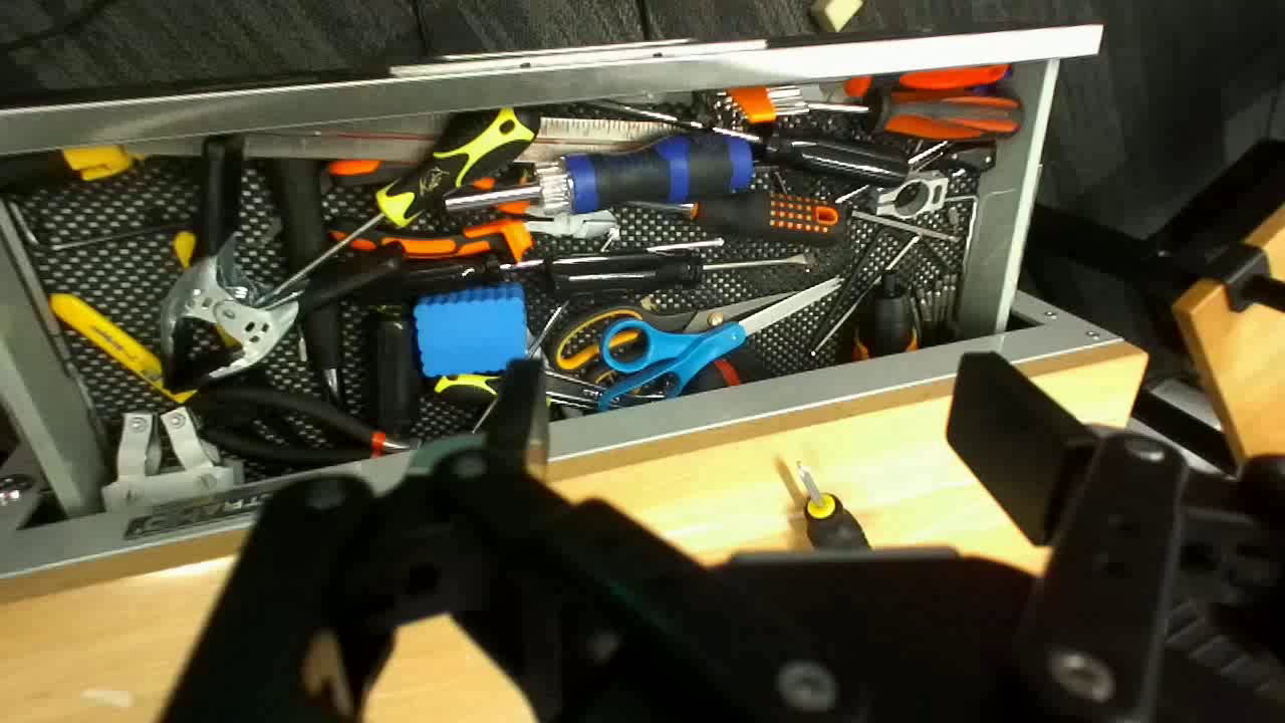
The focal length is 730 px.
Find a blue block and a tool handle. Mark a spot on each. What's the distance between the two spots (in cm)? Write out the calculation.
Blue block: at (470, 322), depth ≈ 45.6 cm
Tool handle: at (488, 137), depth ≈ 39.8 cm
Difference across the image ≈ 10.1 cm
Depth difference = 45.6 - 39.8 = 5.8 cm
Distance = √(difference across the image² + depth difference²) = √(10.1² + 5.8²) = 11.6 cm
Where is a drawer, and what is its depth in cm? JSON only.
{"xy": [309, 108], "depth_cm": 36.9}
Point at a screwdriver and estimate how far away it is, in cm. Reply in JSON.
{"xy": [863, 162], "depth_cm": 49.4}
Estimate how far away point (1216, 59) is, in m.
1.445
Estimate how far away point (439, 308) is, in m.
0.448
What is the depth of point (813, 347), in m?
0.594
